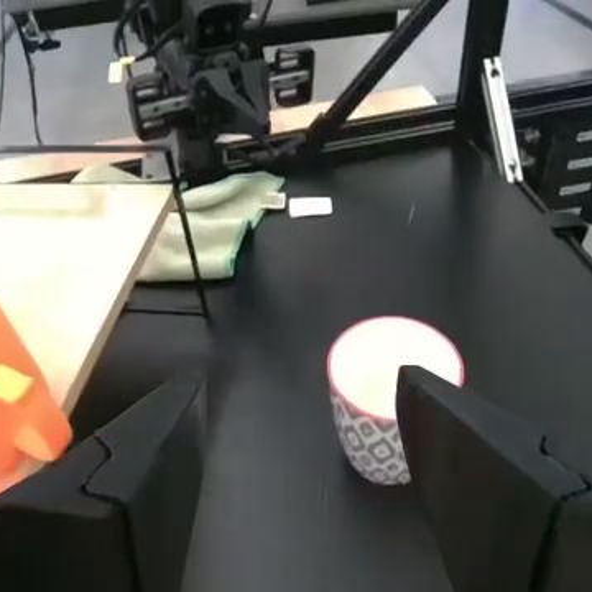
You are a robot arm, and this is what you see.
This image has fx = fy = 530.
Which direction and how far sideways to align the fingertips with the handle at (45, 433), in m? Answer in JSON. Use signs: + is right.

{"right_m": -0.10}

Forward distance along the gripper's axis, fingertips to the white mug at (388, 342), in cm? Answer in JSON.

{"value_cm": 23}

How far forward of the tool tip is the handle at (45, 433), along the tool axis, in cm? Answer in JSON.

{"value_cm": 11}

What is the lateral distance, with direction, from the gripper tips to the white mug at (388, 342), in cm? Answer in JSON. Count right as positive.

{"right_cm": 8}

